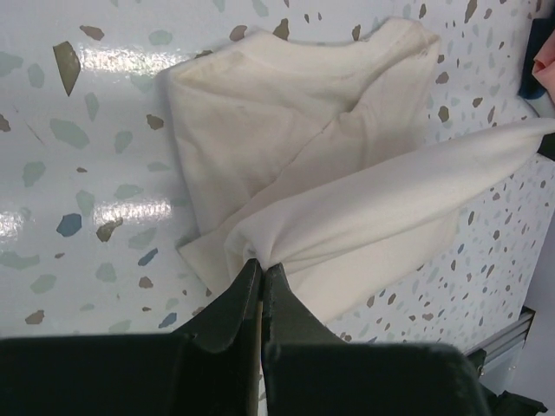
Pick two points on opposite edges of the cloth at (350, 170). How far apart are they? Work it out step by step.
True size ≈ 23.1 cm
Edges: (189, 187), (532, 152)
Size in pixels = √((532 − 189)² + (187 − 152)²) = 345 px
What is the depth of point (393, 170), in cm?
17.8
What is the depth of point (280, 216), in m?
0.15
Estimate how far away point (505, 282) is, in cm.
60.3
